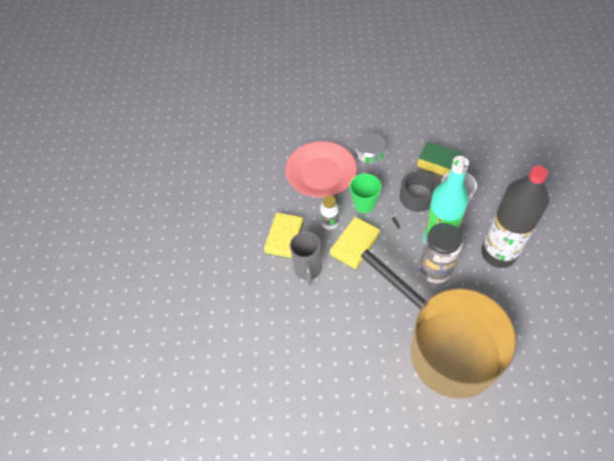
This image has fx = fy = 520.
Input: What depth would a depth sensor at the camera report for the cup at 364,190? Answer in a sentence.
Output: In this image, the depth of the cup at 364,190 is roughly 1.31 m.
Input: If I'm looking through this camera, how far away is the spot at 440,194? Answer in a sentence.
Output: Seen from the camera, the spot at 440,194 lies at a depth of 1.07 m.
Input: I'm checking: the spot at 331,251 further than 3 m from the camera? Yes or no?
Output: No
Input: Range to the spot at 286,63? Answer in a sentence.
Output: The picture puts the spot at 286,63 at a depth of 1.62 m.
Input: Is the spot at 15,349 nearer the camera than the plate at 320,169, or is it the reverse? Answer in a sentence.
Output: Checking the spot at 15,349 against the plate at 320,169, the one with less depth is the spot at 15,349.
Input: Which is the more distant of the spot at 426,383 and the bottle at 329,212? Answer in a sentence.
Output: Of the spot at 426,383 and the bottle at 329,212, the more distant from the viewpoint is the bottle at 329,212.
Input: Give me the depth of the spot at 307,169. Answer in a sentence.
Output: In camera coordinates, the spot at 307,169 has a depth of 1.38 m.
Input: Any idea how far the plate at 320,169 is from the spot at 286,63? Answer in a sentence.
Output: The direct distance between the plate at 320,169 and the spot at 286,63 works out to 0.44 m.
